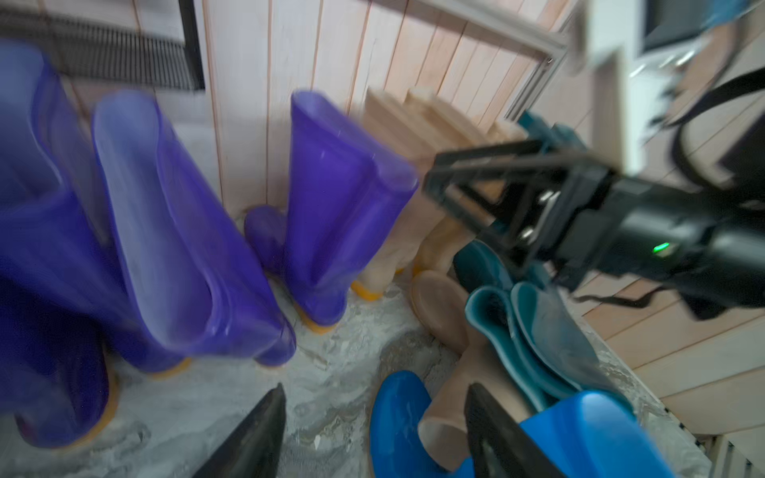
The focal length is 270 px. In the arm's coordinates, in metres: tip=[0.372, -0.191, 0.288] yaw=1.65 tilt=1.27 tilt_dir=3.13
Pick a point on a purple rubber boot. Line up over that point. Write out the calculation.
Purple rubber boot: pixel (59, 397)
Where the gripper would land: below the picture
Error right in the picture: about -0.194 m
Error up in the picture: about 0.033 m
Picture right, in the arm's axes = (cos(yaw), sin(yaw)) = (cos(1.65), sin(1.65)) = (-0.079, 0.997)
Picture up, in the arm's axes = (-sin(yaw), cos(yaw)) = (-0.997, -0.079)
Move = error right * picture right + error up * picture up = -0.194 * (-0.079, 0.997) + 0.033 * (-0.997, -0.079) = (-0.018, -0.196) m
New position = tip + move = (0.372, -0.191) + (-0.018, -0.196) = (0.354, -0.387) m
Length of the move = sqrt((-0.018)^2 + (-0.196)^2) = 0.197 m
Lined up before the move (within 0.02 m)? 0.197 >= 0.02, so no
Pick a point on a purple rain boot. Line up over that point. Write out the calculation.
Purple rain boot: pixel (352, 183)
Where the gripper would land: below the picture
Error right in the picture: about -0.013 m
Error up in the picture: about 0.161 m
Picture right, in the arm's axes = (cos(yaw), sin(yaw)) = (cos(1.65), sin(1.65)) = (-0.079, 0.997)
Picture up, in the arm's axes = (-sin(yaw), cos(yaw)) = (-0.997, -0.079)
Move = error right * picture right + error up * picture up = -0.013 * (-0.079, 0.997) + 0.161 * (-0.997, -0.079) = (-0.159, -0.026) m
New position = tip + move = (0.372, -0.191) + (-0.159, -0.026) = (0.213, -0.217) m
Length of the move = sqrt((-0.159)^2 + (-0.026)^2) = 0.161 m
Lined up before the move (within 0.02 m)? 0.161 >= 0.02, so no
